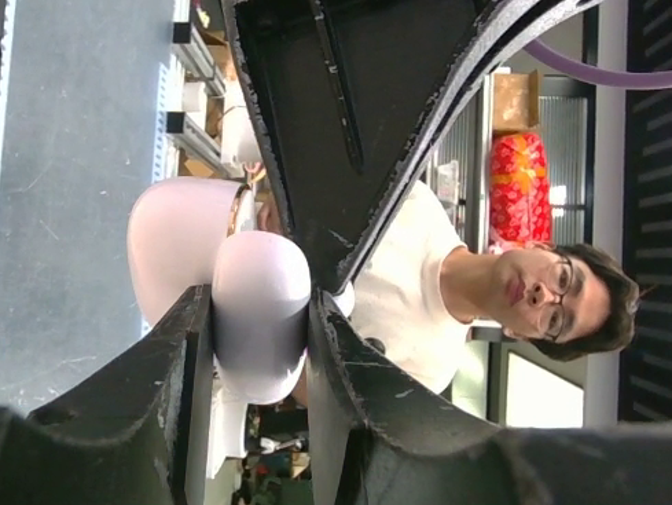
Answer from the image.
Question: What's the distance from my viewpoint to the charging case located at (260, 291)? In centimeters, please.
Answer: 12.6 cm

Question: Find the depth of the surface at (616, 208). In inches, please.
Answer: 165.7 in

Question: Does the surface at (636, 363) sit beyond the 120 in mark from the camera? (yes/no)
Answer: Yes

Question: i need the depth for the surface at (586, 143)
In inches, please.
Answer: 168.4 in

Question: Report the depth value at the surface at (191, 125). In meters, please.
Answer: 0.823 m

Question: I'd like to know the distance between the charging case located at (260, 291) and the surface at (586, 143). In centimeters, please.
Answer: 455.2 cm

